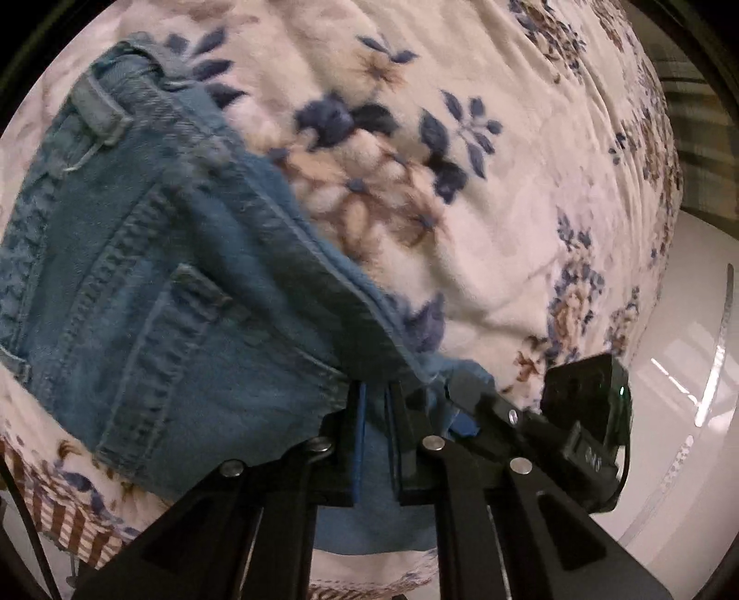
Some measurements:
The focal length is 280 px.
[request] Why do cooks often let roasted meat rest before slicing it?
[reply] Resting helps the meat hold on to its juices when it is cut.
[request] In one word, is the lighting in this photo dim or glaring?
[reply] Dim
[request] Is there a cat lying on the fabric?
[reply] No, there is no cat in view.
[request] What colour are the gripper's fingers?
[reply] Black
[request] Camera-to-floral bedspread located at x=485, y=185 range?
[reply] roughly 170 mm
